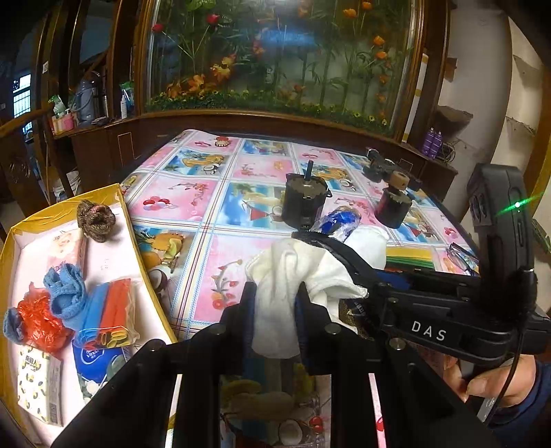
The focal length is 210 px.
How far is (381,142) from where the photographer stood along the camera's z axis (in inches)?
48.64

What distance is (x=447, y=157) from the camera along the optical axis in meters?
1.198

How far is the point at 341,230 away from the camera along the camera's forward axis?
0.882ft

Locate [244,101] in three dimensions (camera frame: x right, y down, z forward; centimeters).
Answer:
(-19.6, -83.5, 115.5)

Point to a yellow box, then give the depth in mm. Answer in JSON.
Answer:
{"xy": [147, 288], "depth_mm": 150}

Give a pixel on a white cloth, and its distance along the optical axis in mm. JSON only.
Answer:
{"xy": [292, 279], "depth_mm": 116}

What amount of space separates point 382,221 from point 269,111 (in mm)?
1145

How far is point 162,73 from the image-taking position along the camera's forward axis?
0.961 meters

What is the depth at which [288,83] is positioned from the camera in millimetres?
1101

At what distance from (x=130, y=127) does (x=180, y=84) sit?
1.458ft

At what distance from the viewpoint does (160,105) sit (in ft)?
3.537

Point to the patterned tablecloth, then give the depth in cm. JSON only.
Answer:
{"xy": [182, 193], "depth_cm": 34.0}

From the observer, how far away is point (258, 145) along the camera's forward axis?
579 millimetres

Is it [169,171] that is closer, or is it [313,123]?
[169,171]

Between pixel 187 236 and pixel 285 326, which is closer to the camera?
pixel 285 326

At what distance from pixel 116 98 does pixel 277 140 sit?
1.339 meters

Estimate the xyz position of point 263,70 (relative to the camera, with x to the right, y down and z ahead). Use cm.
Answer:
(-7.3, -100.0, 103.3)

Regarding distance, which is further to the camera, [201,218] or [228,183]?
[228,183]

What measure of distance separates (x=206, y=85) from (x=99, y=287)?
1346mm

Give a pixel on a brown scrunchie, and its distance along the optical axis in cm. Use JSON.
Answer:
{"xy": [95, 217], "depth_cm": 18.7}

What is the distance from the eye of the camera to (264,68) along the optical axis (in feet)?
3.356
